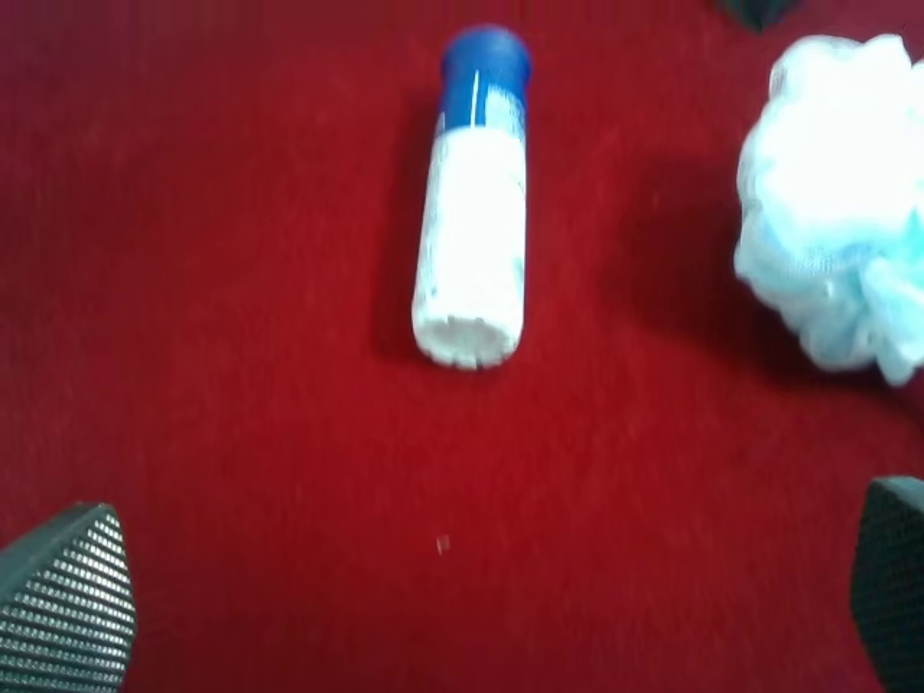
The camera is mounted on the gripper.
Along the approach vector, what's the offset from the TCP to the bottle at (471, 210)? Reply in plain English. The approach-axis offset between the TCP and the bottle at (471, 210) is 0.292 m.
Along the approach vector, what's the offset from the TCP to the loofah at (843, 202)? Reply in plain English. The approach-axis offset between the TCP and the loofah at (843, 202) is 0.245 m.
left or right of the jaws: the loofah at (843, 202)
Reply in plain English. To center on the loofah at (843, 202), the arm must translate right.
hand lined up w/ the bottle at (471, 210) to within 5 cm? Yes
